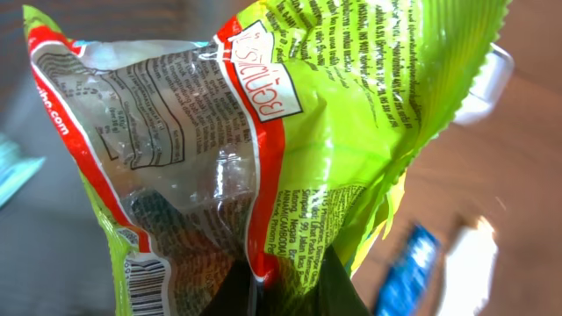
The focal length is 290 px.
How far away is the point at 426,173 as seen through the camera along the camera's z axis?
520mm

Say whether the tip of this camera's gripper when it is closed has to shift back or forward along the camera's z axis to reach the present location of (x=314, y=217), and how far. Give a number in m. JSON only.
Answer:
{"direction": "back", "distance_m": 0.030}

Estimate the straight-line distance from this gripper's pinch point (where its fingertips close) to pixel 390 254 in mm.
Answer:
451

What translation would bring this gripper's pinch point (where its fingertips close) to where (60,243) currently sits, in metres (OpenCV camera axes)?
(-0.289, 0.077, 0.274)

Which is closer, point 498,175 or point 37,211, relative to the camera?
point 37,211

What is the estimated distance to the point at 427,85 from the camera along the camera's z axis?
0.077 meters

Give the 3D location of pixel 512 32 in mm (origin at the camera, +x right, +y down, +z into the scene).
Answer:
(414, -228, 507)

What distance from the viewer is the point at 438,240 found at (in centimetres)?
50.5

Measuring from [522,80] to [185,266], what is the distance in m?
0.764

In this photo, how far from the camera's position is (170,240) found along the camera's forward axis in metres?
0.084

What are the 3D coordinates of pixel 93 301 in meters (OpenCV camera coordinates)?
(-0.245, 0.185, 0.366)

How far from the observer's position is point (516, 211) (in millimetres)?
546

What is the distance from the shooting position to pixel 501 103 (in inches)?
22.66

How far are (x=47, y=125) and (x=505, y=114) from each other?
0.797 m

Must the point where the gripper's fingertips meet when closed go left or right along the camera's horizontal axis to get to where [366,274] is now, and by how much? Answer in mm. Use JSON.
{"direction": "right", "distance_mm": 141}

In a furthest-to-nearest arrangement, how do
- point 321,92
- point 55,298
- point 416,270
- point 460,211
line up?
point 460,211
point 416,270
point 55,298
point 321,92

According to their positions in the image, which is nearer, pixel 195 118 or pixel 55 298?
pixel 195 118

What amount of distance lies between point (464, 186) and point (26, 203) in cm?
69.4

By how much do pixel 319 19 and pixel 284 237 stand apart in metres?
0.061

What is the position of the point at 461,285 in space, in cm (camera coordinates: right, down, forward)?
(30.8, 21.8, 48.5)

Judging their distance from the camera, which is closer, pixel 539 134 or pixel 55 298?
pixel 55 298

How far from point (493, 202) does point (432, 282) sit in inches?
7.80

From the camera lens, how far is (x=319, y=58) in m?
0.080

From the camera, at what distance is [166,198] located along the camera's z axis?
0.272 feet

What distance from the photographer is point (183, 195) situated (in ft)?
0.269

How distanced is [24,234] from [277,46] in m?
0.452

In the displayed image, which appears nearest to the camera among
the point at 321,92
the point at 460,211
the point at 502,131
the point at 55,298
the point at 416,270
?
the point at 321,92
